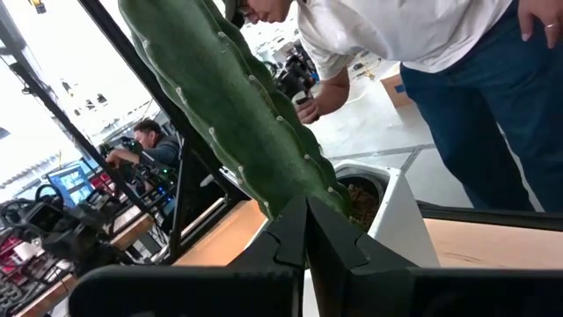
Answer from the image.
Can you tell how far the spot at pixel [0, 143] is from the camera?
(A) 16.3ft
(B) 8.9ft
(B) 8.9ft
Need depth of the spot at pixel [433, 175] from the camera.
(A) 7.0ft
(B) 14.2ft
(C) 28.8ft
(A) 7.0ft
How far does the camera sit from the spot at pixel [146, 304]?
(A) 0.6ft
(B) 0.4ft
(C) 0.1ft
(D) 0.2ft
(C) 0.1ft
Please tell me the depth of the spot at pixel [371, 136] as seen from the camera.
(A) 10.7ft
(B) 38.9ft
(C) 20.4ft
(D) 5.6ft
(A) 10.7ft
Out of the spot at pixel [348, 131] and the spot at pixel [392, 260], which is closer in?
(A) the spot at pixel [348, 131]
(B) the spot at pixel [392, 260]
(B) the spot at pixel [392, 260]
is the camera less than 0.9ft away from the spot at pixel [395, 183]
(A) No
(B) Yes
(B) Yes
